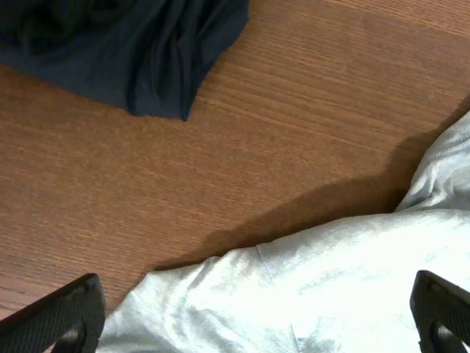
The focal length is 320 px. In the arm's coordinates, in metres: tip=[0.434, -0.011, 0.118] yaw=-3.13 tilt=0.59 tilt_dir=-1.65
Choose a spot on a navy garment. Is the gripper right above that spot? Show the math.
Navy garment: at (127, 52)
Where the gripper would land: (246, 249)
Offset right in the picture ~ -0.076 m
Offset up in the picture ~ 0.121 m
Picture right, in the arm's axes = (cos(yaw), sin(yaw)) = (cos(-3.13), sin(-3.13)) = (-1.000, -0.012)
Picture up, in the arm's axes = (-sin(yaw), cos(yaw)) = (0.012, -1.000)
Move = offset right * picture right + offset up * picture up = -0.076 * (-1.000, -0.012) + 0.121 * (0.012, -1.000) = (0.077, -0.120) m
New position = tip + move = (0.434, -0.011) + (0.077, -0.120) = (0.511, -0.131) m
Distance to move = sqrt(0.077**2 + (-0.120)**2) = 0.143 m
Lined up (within 0.02 m)? 0.143 >= 0.02, so no
